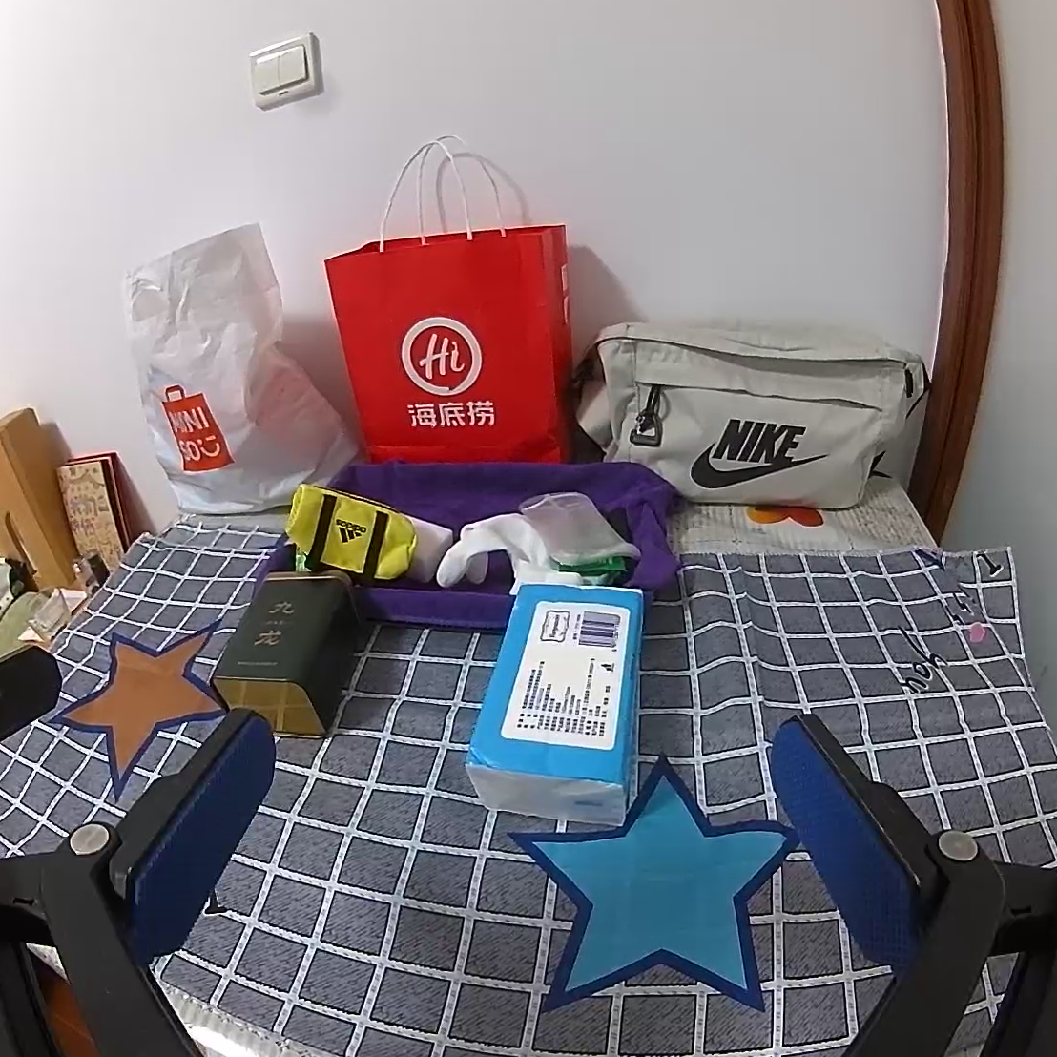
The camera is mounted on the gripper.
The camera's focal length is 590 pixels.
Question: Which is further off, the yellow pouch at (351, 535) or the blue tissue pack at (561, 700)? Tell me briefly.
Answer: It would be the yellow pouch.

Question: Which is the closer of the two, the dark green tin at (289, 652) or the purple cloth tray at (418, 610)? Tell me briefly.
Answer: Should be the dark green tin.

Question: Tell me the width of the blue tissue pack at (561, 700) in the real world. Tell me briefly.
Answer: It measures about 93 millimetres.

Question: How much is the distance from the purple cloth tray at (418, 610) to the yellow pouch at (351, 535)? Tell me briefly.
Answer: About 84 millimetres apart.

